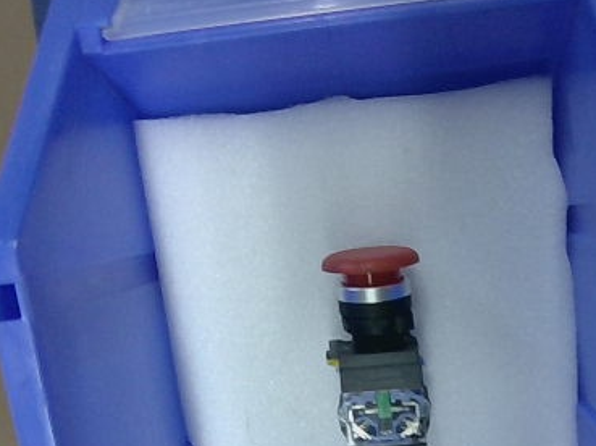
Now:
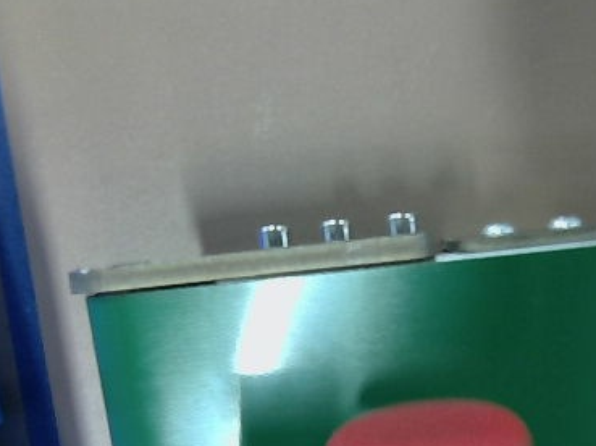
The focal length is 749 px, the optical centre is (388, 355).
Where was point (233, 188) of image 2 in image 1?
out of view
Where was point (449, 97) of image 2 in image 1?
out of view
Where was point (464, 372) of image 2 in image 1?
out of view
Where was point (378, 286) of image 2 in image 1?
out of view
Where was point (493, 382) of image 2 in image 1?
out of view
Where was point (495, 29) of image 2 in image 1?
out of view
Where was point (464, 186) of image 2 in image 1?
out of view
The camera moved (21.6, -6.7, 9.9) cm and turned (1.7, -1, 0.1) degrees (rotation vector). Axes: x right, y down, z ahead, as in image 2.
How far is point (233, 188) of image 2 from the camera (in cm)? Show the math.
Match in image 1: out of view, so can't triangulate
Estimated depth ≈ 22.7 cm
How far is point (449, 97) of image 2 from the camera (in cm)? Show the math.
Match in image 1: out of view, so can't triangulate
Estimated depth ≈ 22.1 cm
